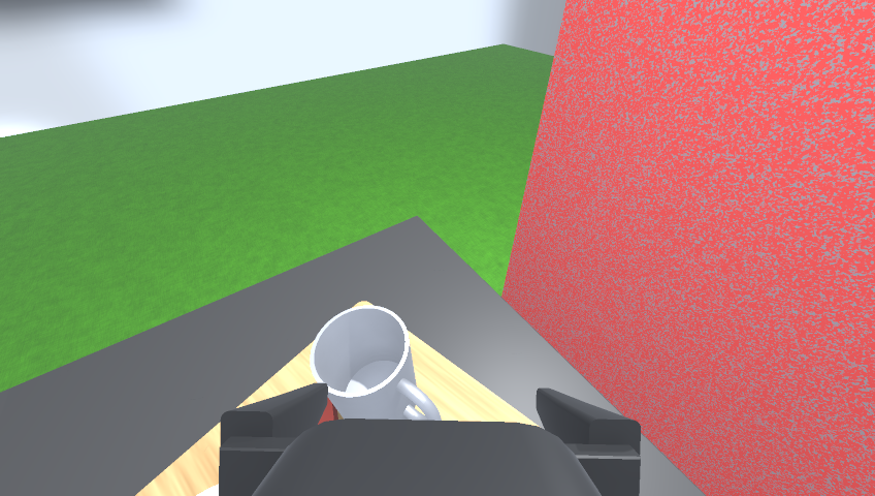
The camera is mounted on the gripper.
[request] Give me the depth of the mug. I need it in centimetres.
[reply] That's 32.0 cm.
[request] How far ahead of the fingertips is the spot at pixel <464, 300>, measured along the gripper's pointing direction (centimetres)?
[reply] Roughly 24.5 cm ahead of the tips.
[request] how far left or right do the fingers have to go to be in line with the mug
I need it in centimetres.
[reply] Maybe 7.2 cm left.
